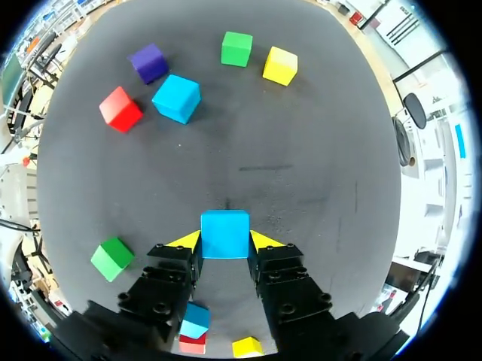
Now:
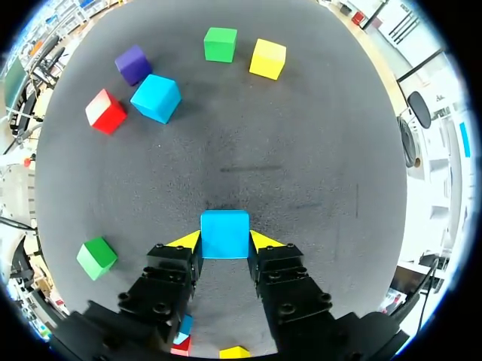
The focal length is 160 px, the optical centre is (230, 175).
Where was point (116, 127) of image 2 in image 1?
[131, 126]
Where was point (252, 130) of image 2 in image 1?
[265, 133]
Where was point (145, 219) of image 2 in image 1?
[164, 214]
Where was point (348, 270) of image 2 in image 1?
[346, 262]
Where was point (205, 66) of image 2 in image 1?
[220, 69]
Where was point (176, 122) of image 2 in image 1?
[196, 122]
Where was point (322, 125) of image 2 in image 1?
[326, 129]
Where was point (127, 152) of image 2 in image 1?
[145, 149]
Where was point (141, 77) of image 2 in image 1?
[157, 76]
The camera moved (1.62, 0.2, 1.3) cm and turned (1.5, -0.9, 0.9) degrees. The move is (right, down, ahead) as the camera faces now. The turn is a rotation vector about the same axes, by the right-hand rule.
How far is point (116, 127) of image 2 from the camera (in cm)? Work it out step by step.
Same point in image 1: (131, 126)
Lens distortion: too large to triangulate
Depth by eye ≈ 12.8 cm
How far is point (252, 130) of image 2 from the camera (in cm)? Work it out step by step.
Same point in image 1: (265, 133)
Lens distortion: small
Without the rotation = (265, 133) rotated by (-1.5, 0.9, -0.9) degrees = (267, 137)
Parallax in x = 267 − 252 = 15 px
Pixels from centre = 267 − 230 = 37 px
Depth = (focal length × move right − pixels from centre × move ahead) ÷ parallax = (160 × 1.62 − 37 × 1.3) ÷ 15 = (259.2 − 48.1) ÷ 15 = 211.1 ÷ 15 = 14.1 cm
